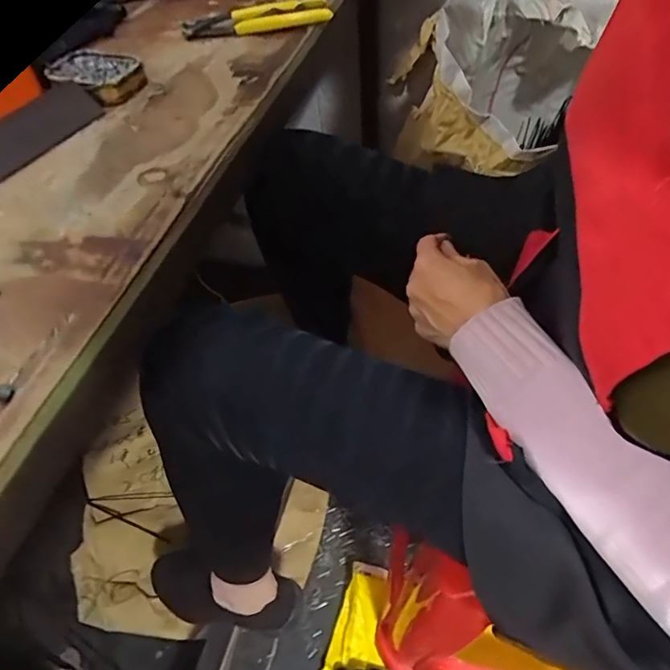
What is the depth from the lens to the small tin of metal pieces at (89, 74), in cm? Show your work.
Edges: (44, 69), (147, 84)
Actual span parallel to the image plane ≈ 10.0 cm
Span in pixels = √((147 − 44)² + (84 − 69)²) = 104 px
Focal length ≈ 490 px
Depth = focal length × actual span / span in pixels = 490 × 10.0 / 104 = 47.1 cm
